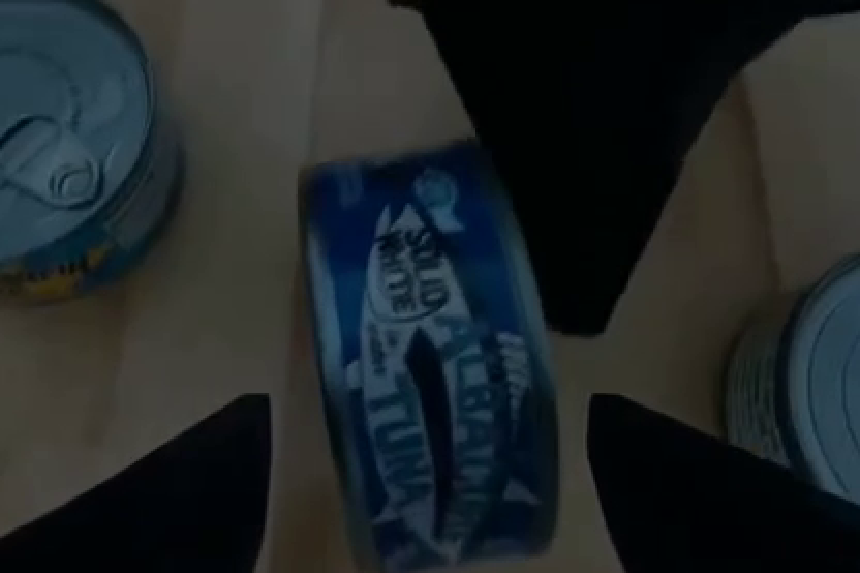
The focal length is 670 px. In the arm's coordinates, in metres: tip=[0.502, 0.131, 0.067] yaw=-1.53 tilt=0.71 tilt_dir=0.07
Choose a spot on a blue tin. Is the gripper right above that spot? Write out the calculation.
Blue tin: at (439, 396)
Where the gripper would land: (428, 420)
Offset right in the picture ~ 0.002 m
Offset up in the picture ~ 0.003 m
Picture right, in the arm's axes = (cos(yaw), sin(yaw)) = (cos(-1.53), sin(-1.53)) = (0.041, -0.999)
Picture up, in the arm's axes = (-sin(yaw), cos(yaw)) = (0.999, 0.041)
Move = offset right * picture right + offset up * picture up = 0.002 * (0.041, -0.999) + 0.003 * (0.999, 0.041) = (0.003, -0.002) m
New position = tip + move = (0.502, 0.131) + (0.003, -0.002) = (0.505, 0.129) m
Distance to move = sqrt(0.003**2 + (-0.002)**2) = 0.004 m
Lined up (within 0.02 m)? 0.004 < 0.02, so yes
